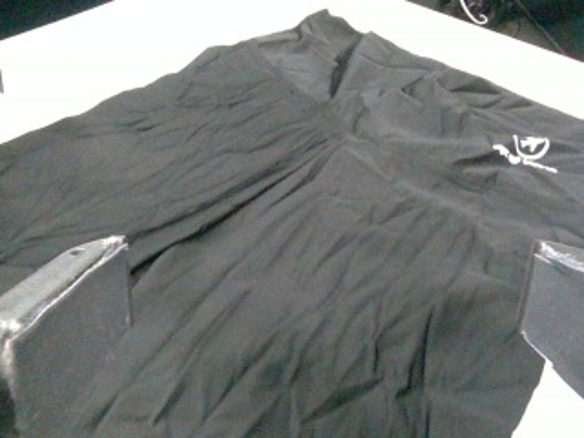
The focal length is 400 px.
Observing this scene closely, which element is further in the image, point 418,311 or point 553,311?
point 418,311

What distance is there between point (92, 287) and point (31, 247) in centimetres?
21.6

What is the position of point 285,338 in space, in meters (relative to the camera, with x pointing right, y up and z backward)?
(-0.003, -0.061, -0.202)

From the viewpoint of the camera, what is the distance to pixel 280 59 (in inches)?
14.73

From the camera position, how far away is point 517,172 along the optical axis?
0.858ft

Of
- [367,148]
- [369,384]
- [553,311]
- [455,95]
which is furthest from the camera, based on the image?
[455,95]

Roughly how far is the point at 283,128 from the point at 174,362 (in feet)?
0.603

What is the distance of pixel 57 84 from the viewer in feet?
1.228

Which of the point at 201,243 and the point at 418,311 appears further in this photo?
the point at 201,243

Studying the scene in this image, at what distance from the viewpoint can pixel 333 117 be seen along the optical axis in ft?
1.007

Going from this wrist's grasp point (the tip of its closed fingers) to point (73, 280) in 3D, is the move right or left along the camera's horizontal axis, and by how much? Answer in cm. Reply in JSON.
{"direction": "left", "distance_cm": 4.5}

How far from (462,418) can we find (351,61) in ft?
0.958

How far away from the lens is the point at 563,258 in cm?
7.9

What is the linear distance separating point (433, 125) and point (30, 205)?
0.977 ft

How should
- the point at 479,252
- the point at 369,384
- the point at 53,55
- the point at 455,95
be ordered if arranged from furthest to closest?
the point at 53,55 → the point at 455,95 → the point at 479,252 → the point at 369,384

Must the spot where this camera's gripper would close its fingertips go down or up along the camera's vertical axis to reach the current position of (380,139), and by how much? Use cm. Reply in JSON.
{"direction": "up", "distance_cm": 6.4}

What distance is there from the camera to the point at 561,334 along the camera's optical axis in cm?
7.9

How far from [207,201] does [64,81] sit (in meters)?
0.232

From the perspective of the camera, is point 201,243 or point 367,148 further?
point 367,148

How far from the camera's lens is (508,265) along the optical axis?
0.702 feet

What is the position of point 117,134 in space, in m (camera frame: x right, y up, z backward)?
(-0.140, 0.068, -0.314)

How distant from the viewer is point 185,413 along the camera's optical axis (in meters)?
0.183

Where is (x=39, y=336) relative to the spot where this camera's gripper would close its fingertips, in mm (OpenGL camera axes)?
(-45, -11, 54)

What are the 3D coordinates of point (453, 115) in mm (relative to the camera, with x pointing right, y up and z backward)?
(123, 79, -304)

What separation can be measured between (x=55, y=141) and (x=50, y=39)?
0.203m

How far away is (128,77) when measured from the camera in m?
0.376

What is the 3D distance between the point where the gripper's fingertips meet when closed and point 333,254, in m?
0.121
